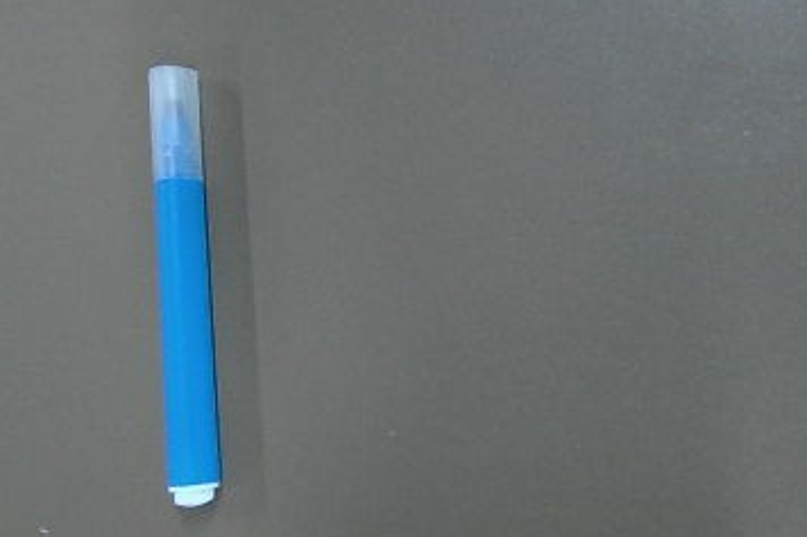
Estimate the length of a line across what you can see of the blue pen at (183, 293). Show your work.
Actual size ≈ 13.5 cm
Edges: (172, 65), (195, 507)
Size in the image = √((195 − 172)² + (507 − 65)²) = 443 px
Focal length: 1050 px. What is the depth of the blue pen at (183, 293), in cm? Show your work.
Distance = focal length × actual size / size in the image = 1050 × 13.5 / 443 = 32.0 cm
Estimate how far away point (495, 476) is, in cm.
30.4
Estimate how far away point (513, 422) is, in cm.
30.5
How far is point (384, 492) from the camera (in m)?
0.310
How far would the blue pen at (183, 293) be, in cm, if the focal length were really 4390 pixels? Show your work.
Distance = focal length × actual size / size in the image = 4390 × 13.5 / 443 = 133.8 cm
